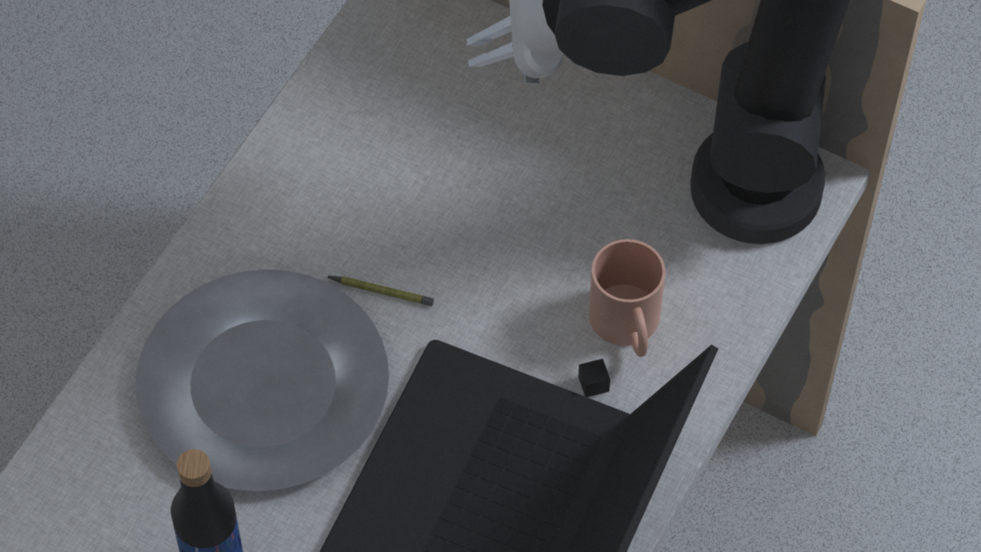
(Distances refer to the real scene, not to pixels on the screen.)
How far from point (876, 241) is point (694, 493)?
0.458 meters

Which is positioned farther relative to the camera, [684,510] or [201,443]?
[684,510]

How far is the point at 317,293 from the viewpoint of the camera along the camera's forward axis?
105.74 inches

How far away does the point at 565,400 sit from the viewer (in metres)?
2.623

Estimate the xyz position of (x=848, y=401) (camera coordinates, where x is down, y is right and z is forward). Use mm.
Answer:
(163, 463, 3331)

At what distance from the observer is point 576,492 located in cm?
256.9

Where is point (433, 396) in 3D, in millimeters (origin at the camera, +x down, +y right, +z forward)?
(123, -58, 2625)

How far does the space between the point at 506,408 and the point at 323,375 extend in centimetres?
19.3

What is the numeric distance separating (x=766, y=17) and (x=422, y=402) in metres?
0.525

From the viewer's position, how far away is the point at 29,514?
256.7 centimetres

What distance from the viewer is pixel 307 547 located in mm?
2550

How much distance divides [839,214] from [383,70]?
0.526 m

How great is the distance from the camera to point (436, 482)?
8.446 ft

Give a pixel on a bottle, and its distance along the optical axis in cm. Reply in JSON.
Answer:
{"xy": [203, 508], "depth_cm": 238.0}

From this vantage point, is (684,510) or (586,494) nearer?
(586,494)

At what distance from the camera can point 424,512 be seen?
255.7 centimetres

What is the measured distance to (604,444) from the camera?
2.597m

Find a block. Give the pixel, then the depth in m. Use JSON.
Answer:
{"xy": [594, 377], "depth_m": 2.621}

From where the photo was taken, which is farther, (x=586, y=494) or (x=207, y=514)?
(x=586, y=494)
